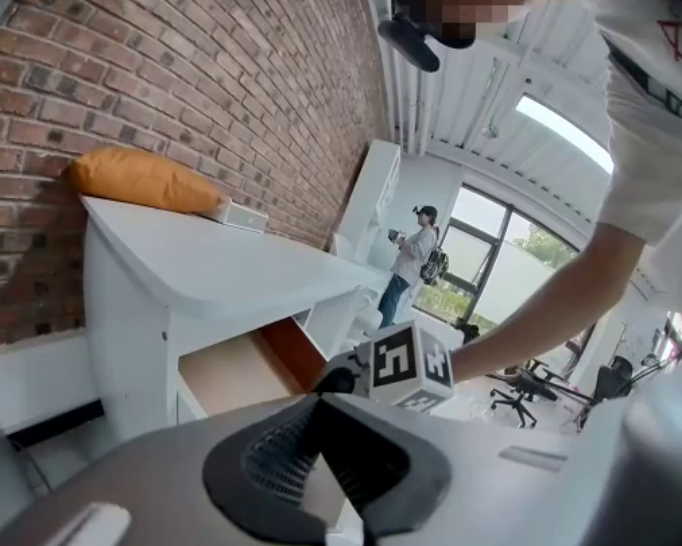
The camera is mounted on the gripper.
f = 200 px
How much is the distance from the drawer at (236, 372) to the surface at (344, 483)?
My estimate is 34.0 cm.
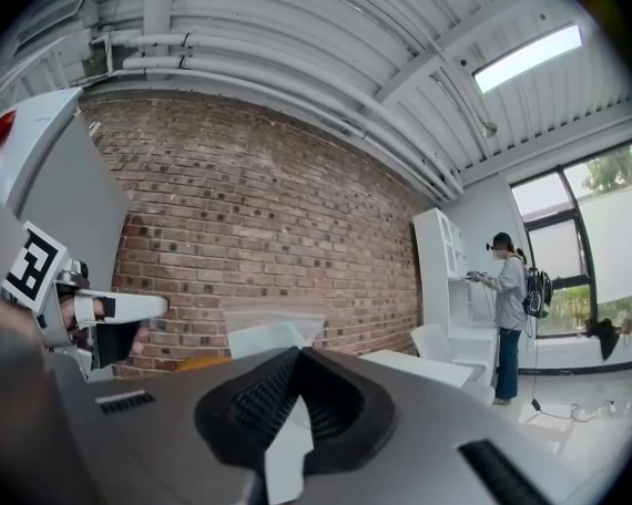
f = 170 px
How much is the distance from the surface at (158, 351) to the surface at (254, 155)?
My estimate is 117.0 cm.
